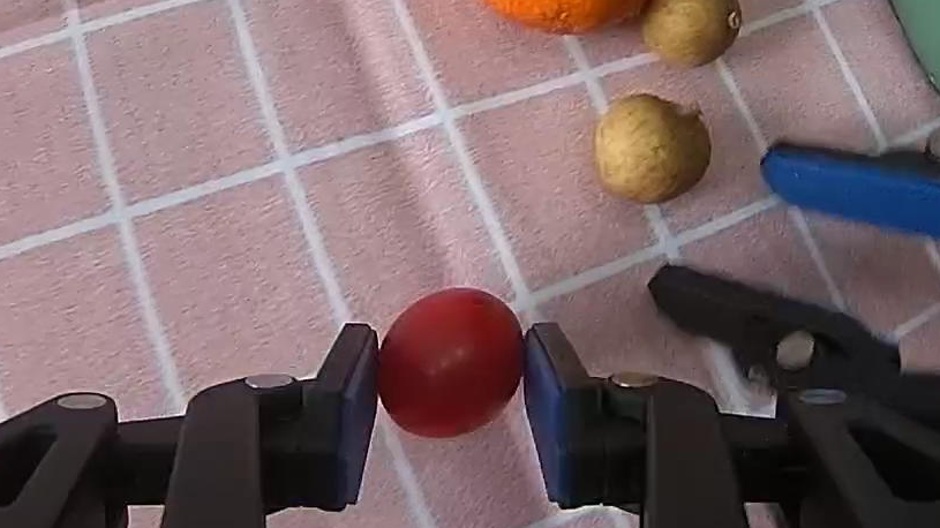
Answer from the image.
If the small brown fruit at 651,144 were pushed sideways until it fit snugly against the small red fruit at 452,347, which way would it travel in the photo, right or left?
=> Left
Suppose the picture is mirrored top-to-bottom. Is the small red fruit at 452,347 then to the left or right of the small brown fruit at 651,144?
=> Left
